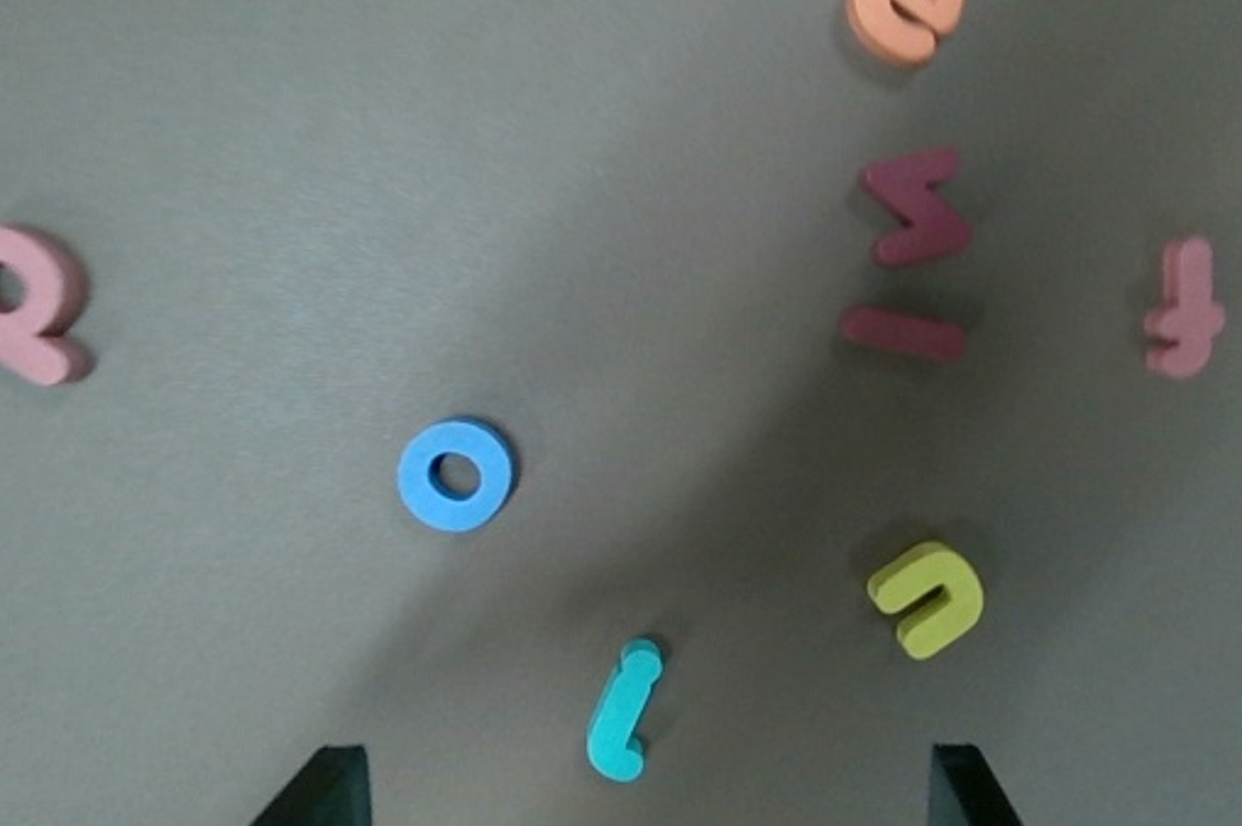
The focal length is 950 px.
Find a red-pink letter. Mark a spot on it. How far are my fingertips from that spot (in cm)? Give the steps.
Where the fingertips would meet: pixel (652, 764), depth: about 16.4 cm
Red-pink letter: pixel (8, 299), depth: about 19.8 cm
Forward = object depth - fingertip depth = 19.8 - 16.4 = 3.4 cm
Right of the fingertips: about -13.8 cm
Down from the fingertips: about -8.5 cm
Distance = sqrt(forward^2 + right^2 + down^2) = sqrt(3.4^2 + (-13.8)^2 + (-8.5)^2) = 16.6 cm
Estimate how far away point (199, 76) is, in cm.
19.8
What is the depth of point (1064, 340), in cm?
23.3
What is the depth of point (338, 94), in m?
0.203
